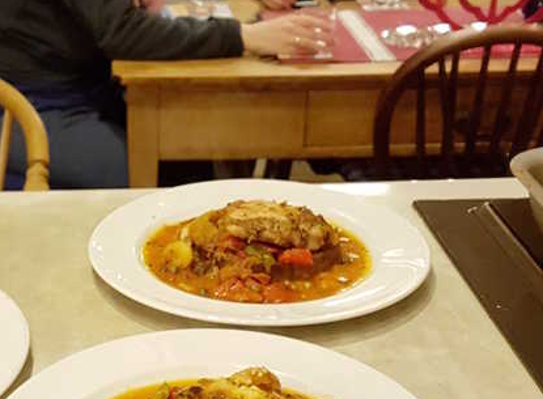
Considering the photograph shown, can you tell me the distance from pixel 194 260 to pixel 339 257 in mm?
176

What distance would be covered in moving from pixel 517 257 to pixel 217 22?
125 cm

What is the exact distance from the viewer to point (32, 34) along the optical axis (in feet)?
8.11

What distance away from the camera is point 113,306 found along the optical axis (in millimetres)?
1079

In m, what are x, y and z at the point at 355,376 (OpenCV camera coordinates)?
(0.08, 0.17, 0.93)

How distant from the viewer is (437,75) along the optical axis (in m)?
2.29

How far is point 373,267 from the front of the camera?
1.16m

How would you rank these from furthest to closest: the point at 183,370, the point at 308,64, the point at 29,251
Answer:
the point at 308,64
the point at 29,251
the point at 183,370

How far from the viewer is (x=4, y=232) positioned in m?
1.23

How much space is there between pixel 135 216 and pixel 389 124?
3.29 ft

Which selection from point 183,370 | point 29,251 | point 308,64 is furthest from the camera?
point 308,64

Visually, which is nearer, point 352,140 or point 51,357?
point 51,357

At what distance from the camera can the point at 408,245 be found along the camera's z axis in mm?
1190

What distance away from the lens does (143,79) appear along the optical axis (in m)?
2.17

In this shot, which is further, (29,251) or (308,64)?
(308,64)

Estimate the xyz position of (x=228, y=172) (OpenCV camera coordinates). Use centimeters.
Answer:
(-14, -9, 304)

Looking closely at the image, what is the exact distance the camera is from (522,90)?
236cm

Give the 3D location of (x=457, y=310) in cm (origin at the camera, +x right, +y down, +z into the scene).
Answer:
(21, 12, 111)

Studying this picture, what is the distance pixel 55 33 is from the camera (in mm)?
2471

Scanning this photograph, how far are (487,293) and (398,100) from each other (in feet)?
3.72

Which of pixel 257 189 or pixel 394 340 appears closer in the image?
pixel 394 340

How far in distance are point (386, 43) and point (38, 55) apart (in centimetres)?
89

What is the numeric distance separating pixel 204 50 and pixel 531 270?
4.13ft
